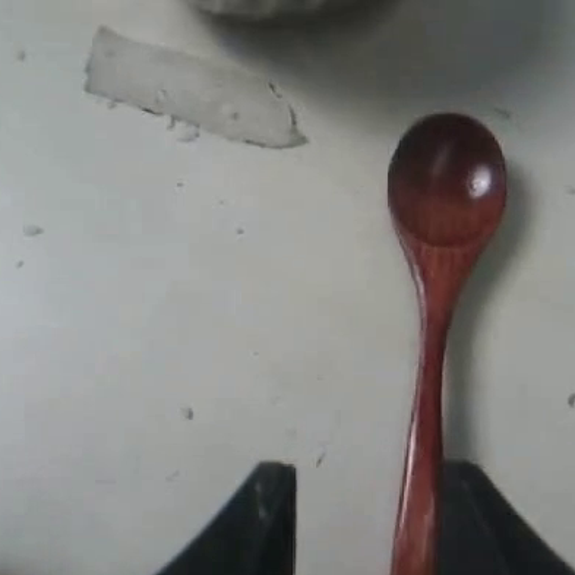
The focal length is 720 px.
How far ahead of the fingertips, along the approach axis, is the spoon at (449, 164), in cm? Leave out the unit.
14.5
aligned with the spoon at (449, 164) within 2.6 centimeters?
No.
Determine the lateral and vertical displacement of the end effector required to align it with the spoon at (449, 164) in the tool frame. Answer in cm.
2.8 to the right, 3.7 up
